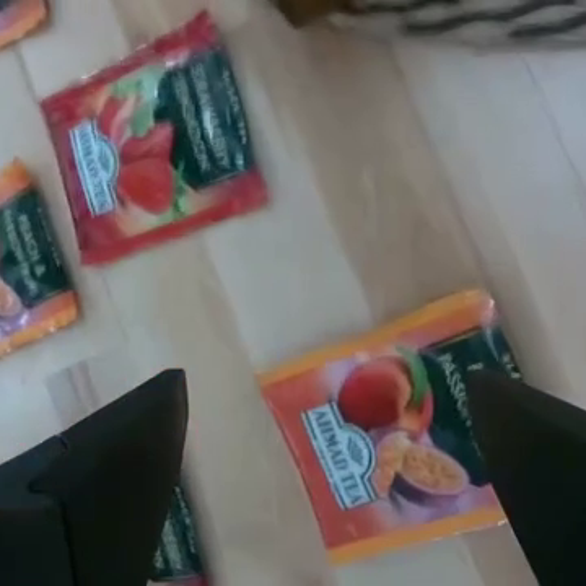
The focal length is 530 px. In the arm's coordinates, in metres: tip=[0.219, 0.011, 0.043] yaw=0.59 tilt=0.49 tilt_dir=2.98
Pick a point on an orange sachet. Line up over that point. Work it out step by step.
Orange sachet: pixel (396, 427)
Where the gripper would land: (379, 351)
Offset right in the image: about 0.005 m
Offset up in the image: about -0.023 m
Image right, in the arm's axes = (cos(yaw), sin(yaw)) = (cos(0.59), sin(0.59)) = (0.831, 0.556)
Image up, in the arm's axes = (-sin(yaw), cos(yaw)) = (-0.556, 0.831)
Move = offset right * image right + offset up * image up = 0.005 * (0.831, 0.556) + (-0.023) * (-0.556, 0.831) = (0.017, -0.016) m
New position = tip + move = (0.219, 0.011) + (0.017, -0.016) = (0.236, -0.005) m
Distance to move = sqrt(0.017^2 + (-0.016)^2) = 0.023 m
Lined up already (within 0.02 m)? 0.023 >= 0.02, so no
